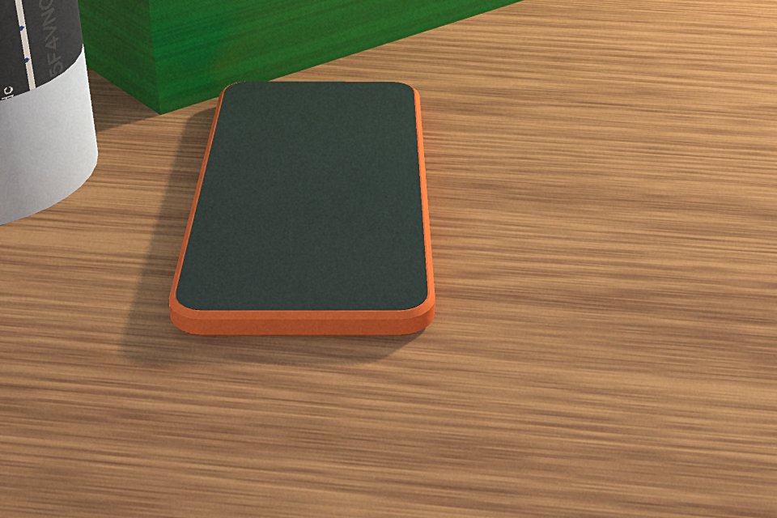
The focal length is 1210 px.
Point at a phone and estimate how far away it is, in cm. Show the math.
Pixel: (309, 214)
Endpoints: (191, 208), (427, 208)
Apparent size = 427 - 191 = 236 px
Actual size ≈ 7.1 cm
Distance from the camera = focal length × actual size / apparent size = 1210 × 7.1 / 236 = 36.4 cm
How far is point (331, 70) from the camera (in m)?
0.472
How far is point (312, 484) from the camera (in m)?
0.277
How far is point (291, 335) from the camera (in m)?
0.324
